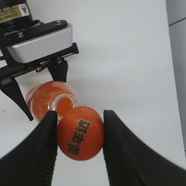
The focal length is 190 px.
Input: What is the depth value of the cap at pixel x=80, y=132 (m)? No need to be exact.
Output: Depth: 0.11 metres.
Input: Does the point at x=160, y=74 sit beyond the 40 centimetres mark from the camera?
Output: yes
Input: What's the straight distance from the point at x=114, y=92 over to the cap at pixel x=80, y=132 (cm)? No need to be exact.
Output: approx 35 centimetres
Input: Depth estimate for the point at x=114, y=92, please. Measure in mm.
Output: It's roughly 457 millimetres from the lens.
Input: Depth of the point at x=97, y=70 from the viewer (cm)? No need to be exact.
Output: Roughly 44 centimetres.
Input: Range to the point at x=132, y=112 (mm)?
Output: 474 millimetres, roughly.
